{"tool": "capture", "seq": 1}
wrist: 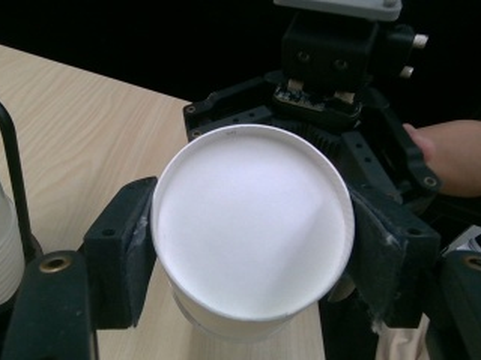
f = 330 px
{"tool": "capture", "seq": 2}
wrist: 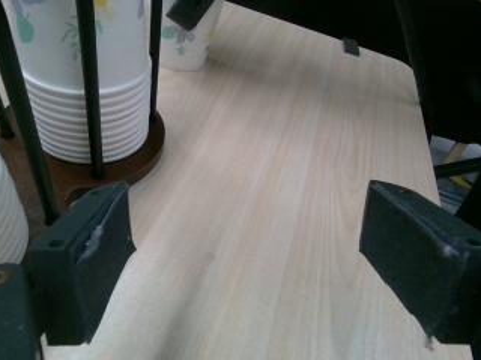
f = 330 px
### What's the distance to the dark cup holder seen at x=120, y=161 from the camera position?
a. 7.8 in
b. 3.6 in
a.

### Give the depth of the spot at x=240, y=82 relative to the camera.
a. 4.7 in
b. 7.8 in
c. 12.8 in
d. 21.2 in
c.

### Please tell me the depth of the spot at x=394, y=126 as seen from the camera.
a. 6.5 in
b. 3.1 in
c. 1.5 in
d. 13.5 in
d.

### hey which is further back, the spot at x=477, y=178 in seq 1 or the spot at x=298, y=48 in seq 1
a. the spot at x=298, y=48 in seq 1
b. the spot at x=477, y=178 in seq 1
b.

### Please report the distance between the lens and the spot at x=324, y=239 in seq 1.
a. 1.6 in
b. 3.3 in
b.

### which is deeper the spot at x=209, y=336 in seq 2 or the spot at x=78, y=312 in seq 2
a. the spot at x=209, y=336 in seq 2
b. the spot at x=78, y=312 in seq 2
a.

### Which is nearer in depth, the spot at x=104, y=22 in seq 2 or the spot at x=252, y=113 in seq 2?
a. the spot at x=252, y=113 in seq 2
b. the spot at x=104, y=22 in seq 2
b.

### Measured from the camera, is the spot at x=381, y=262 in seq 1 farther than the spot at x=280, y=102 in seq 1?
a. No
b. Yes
a.

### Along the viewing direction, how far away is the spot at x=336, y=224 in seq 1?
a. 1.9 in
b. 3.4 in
b.

